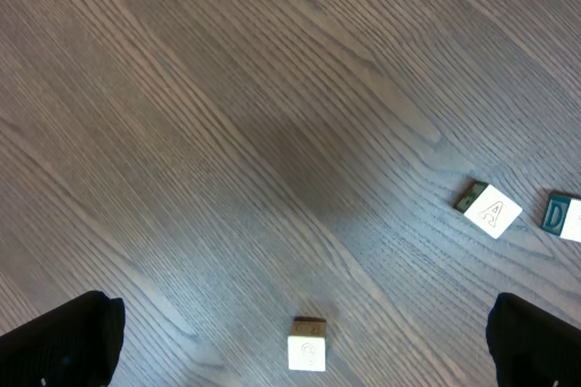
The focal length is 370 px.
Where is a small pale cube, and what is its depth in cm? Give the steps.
Position in the image: (306, 340)
Edge pixels: (288, 345), (324, 345)
Apparent size = 324 - 288 = 36 px
Actual size ≈ 3.0 cm
Distance from the camera = focal length * actual size / apparent size = 370 * 3.0 / 36 = 30.8 cm
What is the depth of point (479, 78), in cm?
29.5
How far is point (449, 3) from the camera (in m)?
0.29
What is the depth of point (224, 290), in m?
0.34
